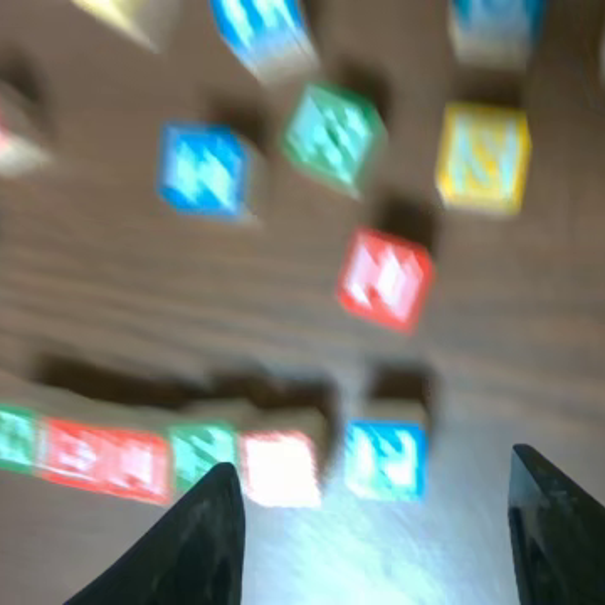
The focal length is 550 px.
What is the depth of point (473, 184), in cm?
20.5
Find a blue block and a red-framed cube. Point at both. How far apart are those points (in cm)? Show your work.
Blue block: at (385, 444), depth ≈ 21.8 cm
Red-framed cube: at (385, 283), depth ≈ 21.2 cm
Gap across the image ≈ 6.4 cm
Depth gap = 21.8 - 21.2 = 0.6 cm
Total distance = sqrt(gap across the image^2 + depth gap^2) = sqrt(6.4^2 + 0.6^2) = 6.4 cm
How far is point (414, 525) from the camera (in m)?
0.251
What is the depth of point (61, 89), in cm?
25.6
